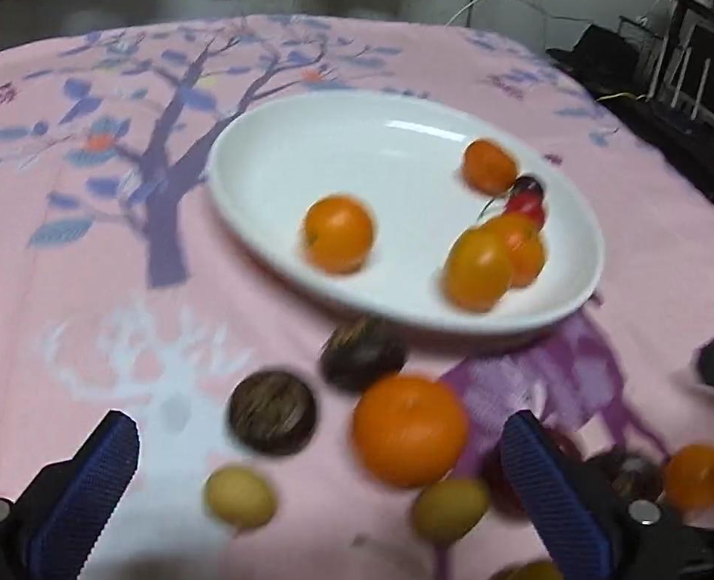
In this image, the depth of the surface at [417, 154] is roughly 35 cm.
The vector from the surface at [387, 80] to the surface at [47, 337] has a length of 43 cm.
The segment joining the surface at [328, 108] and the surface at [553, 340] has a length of 24 cm.
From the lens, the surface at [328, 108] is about 35 cm away.
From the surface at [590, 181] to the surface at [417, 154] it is 18 cm.
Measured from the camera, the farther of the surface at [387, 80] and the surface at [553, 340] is the surface at [387, 80].
